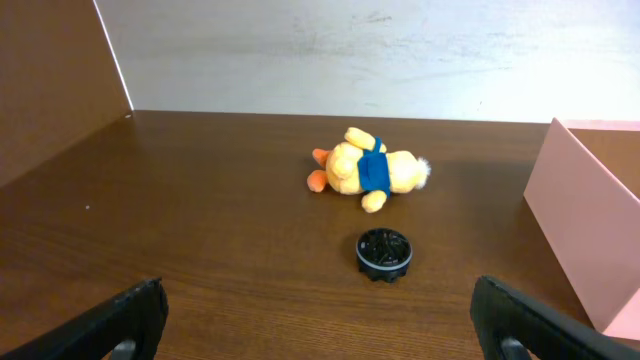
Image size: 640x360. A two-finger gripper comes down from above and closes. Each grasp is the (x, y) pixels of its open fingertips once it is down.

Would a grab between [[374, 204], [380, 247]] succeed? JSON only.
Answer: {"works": false, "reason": "finger_hits_object"}

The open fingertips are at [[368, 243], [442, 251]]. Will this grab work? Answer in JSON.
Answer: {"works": false, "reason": "finger_hits_object"}

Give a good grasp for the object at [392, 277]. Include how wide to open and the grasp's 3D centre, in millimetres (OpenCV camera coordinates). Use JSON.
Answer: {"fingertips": [[345, 254], [421, 264]], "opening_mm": 73, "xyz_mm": [59, 76, 314]}

